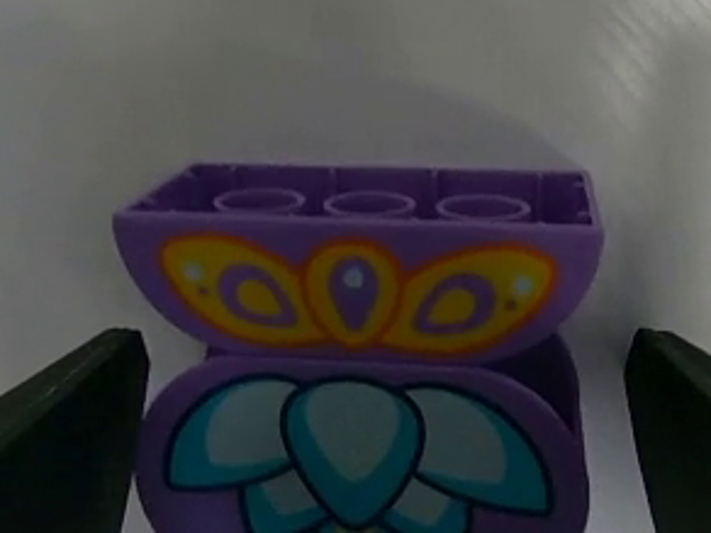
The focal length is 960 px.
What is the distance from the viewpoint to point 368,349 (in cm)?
12.4

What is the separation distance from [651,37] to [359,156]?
4.7 centimetres

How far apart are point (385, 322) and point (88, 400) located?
39 millimetres

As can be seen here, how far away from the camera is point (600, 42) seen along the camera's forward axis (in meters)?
0.136

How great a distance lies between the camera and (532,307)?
118 mm

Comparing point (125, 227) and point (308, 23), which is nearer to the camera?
point (125, 227)

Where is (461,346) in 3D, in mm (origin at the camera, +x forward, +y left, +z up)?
(122, -13, -10)

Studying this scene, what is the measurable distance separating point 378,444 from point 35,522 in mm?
43

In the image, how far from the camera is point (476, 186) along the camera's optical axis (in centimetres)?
14.2

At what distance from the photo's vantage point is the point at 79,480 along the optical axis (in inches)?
4.76

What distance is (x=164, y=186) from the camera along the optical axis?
0.139 metres

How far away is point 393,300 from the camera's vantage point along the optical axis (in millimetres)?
120

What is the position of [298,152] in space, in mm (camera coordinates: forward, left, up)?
(149, 9, 18)

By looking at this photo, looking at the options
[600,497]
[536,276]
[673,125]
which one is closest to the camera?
[536,276]

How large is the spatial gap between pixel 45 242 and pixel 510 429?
85mm

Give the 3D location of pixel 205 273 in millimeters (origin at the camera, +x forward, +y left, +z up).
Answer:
(123, 19, -1)

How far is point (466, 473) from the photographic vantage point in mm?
126

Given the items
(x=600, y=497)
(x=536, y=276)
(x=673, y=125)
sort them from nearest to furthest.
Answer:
(x=536, y=276) → (x=673, y=125) → (x=600, y=497)

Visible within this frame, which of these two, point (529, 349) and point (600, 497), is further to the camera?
point (600, 497)

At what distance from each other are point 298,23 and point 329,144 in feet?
0.063

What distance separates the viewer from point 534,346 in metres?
0.129

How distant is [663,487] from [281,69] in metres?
0.082

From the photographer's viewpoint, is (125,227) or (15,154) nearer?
(125,227)
